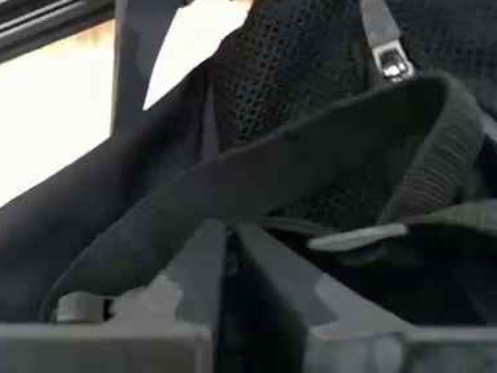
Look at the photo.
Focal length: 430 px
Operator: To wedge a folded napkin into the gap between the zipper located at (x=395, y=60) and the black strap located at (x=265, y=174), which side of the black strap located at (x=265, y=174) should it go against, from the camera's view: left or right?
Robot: right
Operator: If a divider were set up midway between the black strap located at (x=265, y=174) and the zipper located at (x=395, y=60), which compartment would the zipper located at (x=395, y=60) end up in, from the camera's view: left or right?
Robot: right
